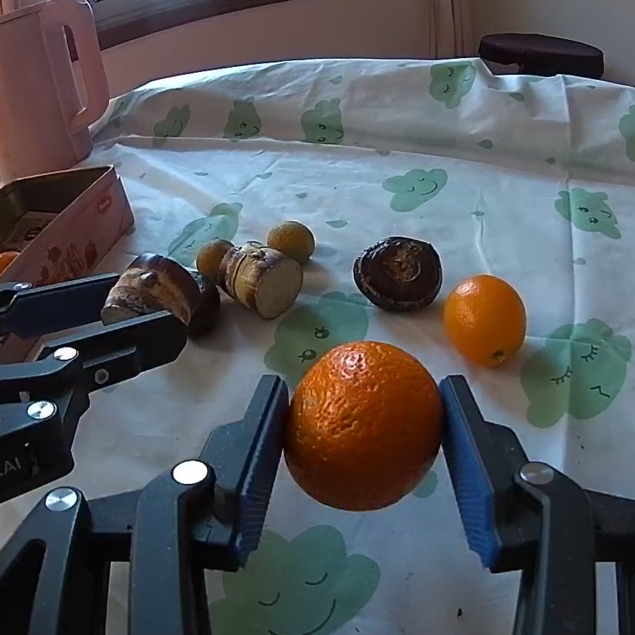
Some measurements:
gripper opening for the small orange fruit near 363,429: 37 millimeters
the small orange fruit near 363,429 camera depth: 94 millimeters
